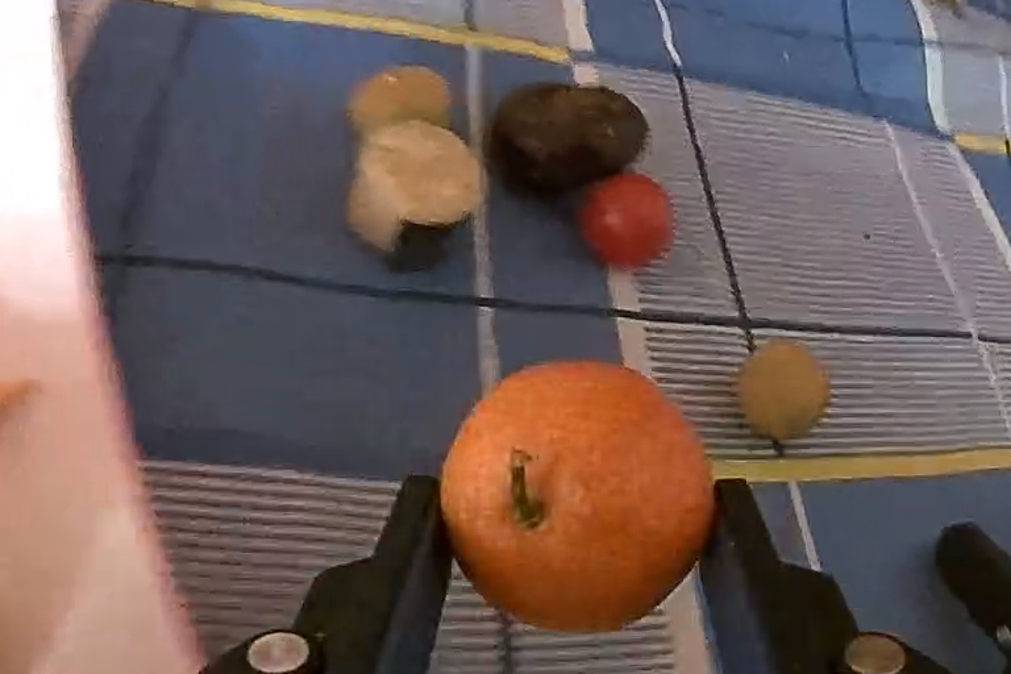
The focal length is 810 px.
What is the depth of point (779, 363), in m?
0.197
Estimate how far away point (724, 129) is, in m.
0.280
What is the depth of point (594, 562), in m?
0.094
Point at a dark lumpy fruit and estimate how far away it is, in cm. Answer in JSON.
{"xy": [560, 137], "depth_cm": 22.3}
